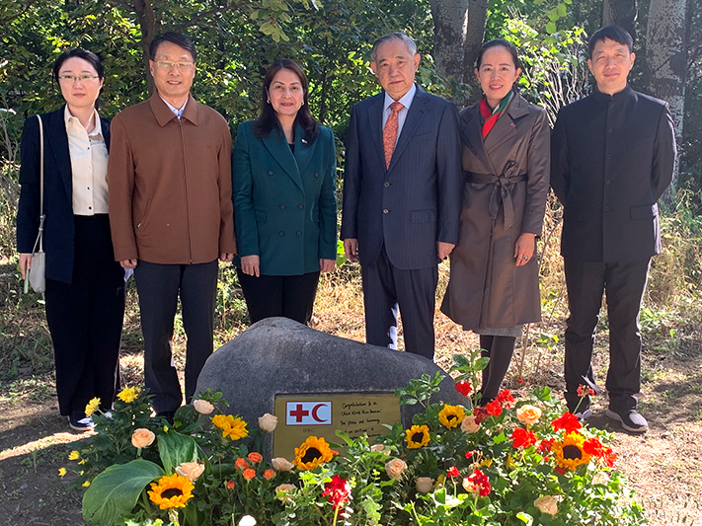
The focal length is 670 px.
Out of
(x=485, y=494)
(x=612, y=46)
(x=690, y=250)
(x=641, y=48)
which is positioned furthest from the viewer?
(x=641, y=48)

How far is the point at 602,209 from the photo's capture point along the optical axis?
12.1 ft

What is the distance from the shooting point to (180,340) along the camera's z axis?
538cm

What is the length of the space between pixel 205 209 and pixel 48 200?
2.79 feet

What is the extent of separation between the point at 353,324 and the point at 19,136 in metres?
3.89

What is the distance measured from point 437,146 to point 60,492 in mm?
2561

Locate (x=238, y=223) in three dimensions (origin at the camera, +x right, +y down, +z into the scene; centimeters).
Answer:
(-61, -22, 364)

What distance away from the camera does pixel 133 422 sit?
8.45ft

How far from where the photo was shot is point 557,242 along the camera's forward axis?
6325 mm

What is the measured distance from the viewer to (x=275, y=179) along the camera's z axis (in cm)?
361

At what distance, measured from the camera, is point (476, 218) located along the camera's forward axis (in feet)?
11.8

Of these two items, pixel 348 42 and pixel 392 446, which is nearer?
pixel 392 446

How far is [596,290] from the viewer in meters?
3.80

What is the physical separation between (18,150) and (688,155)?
11.3 m

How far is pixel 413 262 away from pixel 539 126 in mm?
996

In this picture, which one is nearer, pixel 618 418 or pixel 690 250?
pixel 618 418

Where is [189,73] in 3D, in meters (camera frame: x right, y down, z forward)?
(-0.84, -0.99, 3.47)

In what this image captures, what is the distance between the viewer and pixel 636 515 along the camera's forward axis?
2.31 m

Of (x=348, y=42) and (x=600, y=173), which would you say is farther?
(x=348, y=42)

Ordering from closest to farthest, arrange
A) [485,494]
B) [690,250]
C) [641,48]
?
[485,494] < [690,250] < [641,48]

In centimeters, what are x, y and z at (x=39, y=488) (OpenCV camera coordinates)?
(-152, 111, 327)

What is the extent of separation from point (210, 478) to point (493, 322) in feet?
6.27

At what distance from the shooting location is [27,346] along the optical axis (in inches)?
208
